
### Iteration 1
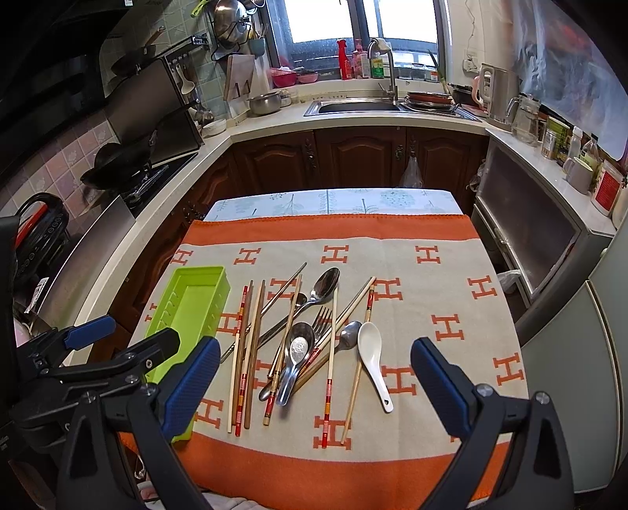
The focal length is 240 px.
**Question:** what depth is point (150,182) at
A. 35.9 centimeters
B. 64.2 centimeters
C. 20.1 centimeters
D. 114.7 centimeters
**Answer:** B

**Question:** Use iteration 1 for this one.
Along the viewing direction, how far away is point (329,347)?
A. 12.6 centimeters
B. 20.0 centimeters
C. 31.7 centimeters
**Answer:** C


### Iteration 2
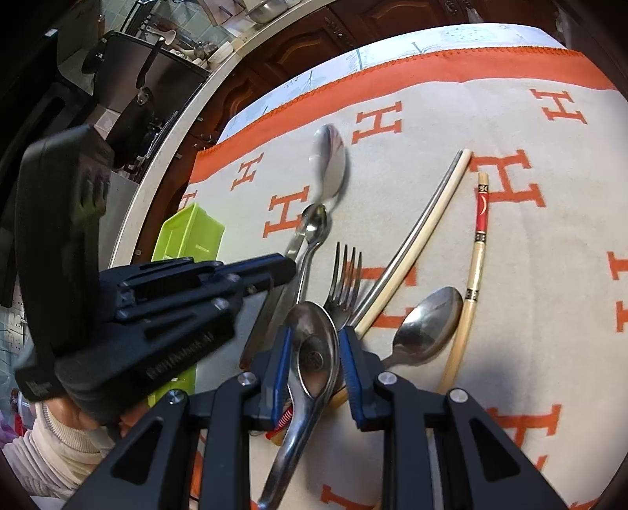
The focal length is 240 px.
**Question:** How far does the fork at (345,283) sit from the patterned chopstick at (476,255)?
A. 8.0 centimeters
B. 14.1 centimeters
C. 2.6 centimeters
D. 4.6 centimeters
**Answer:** A

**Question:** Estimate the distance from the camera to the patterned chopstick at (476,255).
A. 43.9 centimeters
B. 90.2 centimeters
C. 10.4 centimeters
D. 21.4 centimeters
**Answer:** C

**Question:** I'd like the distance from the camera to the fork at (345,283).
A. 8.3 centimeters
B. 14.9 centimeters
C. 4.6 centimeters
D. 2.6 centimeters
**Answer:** B

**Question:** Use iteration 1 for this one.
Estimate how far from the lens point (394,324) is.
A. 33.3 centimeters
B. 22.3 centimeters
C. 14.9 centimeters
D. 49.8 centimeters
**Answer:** A

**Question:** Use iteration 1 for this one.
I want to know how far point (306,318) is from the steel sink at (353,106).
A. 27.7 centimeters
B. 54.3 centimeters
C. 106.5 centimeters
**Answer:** C

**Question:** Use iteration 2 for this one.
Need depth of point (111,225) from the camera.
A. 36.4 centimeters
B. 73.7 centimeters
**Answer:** A

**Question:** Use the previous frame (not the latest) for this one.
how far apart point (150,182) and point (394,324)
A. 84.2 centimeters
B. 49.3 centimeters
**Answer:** A

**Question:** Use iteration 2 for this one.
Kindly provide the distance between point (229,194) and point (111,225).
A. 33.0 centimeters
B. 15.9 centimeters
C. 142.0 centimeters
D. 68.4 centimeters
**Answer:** A

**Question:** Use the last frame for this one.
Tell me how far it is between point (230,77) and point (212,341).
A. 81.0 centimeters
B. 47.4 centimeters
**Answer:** A

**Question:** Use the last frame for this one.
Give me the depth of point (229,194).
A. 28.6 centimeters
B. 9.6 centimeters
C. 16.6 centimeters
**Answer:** A

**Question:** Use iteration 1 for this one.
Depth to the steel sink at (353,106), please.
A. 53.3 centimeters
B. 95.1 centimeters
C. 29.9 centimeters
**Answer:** B

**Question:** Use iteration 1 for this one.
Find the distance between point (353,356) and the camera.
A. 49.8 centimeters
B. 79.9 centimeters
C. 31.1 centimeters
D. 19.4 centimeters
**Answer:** C

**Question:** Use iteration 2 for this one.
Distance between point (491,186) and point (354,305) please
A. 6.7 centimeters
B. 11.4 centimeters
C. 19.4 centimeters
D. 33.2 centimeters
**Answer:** B

